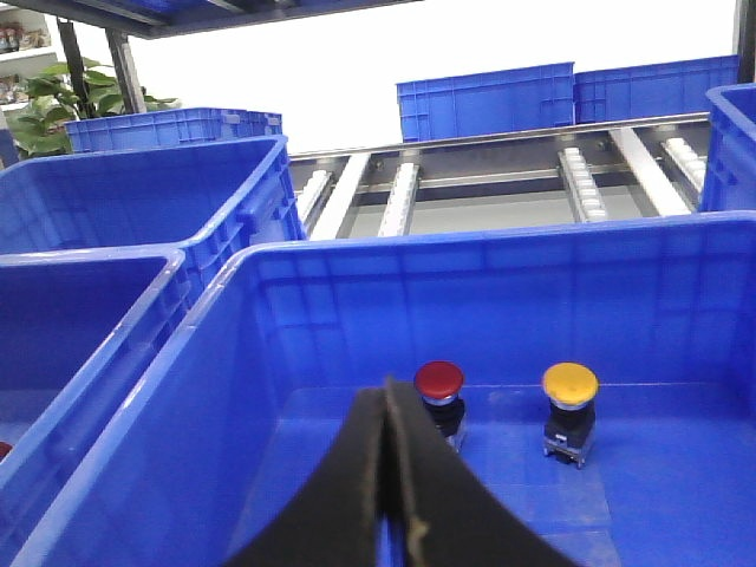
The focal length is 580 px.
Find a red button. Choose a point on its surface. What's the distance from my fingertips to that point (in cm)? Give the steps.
Where the fingertips would meet: pixel (389, 429), depth ≈ 11.7 cm
Red button: pixel (440, 378), depth ≈ 45.8 cm
Ahead = object depth - fingertip depth = 45.8 - 11.7 = 34.1 cm
Right of the fingertips ≈ 4.9 cm
Down from the fingertips ≈ 5.4 cm
Distance = sqrt(ahead^2 + right^2 + down^2) = sqrt(34.1^2 + 4.9^2 + 5.4^2) = 34.9 cm
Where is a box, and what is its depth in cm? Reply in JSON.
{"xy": [163, 129], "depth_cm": 159.8}
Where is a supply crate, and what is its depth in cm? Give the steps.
Pixel: (515, 99)
Opposite edges: (401, 114), (572, 93)
Size in the image = sqrt((572 - 401)^2 + (114 - 93)^2) = 172 px
Real size ≈ 41.6 cm
Distance from the camera = focal length * real size / size in the image = 580 * 41.6 / 172 = 140.3 cm
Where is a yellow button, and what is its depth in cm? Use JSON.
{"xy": [571, 384], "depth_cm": 43.1}
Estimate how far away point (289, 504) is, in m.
0.075
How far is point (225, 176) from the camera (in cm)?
83.5
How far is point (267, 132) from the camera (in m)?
1.959
